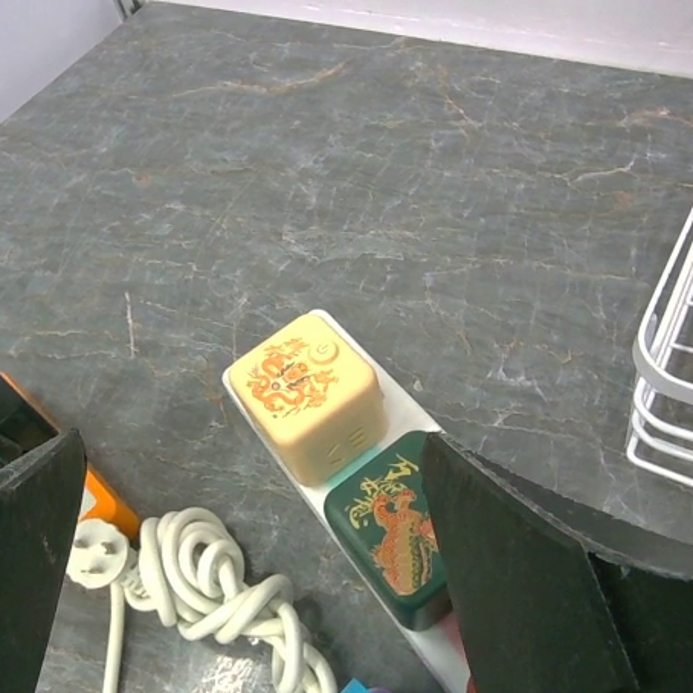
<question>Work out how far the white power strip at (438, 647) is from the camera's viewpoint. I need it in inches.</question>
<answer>about 10.0in</answer>
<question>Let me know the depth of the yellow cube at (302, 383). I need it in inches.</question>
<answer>about 10.9in</answer>
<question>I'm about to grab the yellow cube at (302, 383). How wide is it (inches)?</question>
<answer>about 2.2in</answer>
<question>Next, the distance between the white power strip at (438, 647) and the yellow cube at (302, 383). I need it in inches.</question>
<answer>about 5.1in</answer>
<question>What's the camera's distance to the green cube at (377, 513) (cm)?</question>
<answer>about 23.5cm</answer>
